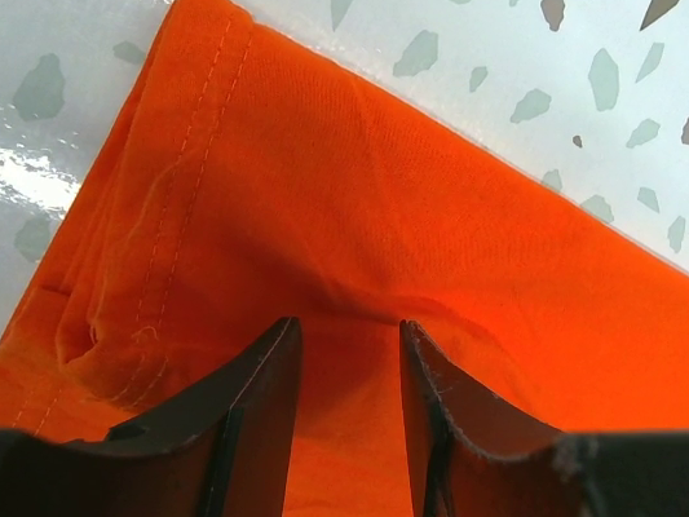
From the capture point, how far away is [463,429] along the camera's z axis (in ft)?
0.233

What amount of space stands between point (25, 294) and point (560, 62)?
174 millimetres

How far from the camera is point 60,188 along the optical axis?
13.4 centimetres

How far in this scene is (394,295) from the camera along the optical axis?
16.9 cm

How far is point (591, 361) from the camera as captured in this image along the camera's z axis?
0.204 m

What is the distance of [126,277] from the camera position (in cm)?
13.9

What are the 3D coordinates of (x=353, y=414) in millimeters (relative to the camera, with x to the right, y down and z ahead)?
(3, 56, 182)

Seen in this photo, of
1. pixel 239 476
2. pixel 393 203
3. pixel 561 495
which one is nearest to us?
pixel 561 495

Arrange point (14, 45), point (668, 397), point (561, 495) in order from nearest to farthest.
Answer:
point (561, 495)
point (14, 45)
point (668, 397)

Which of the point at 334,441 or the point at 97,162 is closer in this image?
the point at 97,162

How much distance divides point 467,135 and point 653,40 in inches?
3.01

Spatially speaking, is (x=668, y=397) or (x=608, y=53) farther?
(x=668, y=397)

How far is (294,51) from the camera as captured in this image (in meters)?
0.132

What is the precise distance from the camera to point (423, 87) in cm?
15.0

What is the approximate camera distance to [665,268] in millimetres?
197

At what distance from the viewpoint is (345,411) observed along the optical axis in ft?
0.593

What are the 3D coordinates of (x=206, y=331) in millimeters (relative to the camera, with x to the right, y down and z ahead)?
(-42, 22, 157)

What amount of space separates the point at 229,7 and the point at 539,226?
0.394 ft

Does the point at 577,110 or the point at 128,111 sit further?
the point at 577,110

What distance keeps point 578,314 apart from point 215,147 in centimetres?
14.7

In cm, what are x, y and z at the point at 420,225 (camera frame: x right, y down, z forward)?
(2.5, -1.1, 16.1)

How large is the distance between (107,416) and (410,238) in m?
0.106

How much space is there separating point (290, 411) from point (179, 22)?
0.098 m
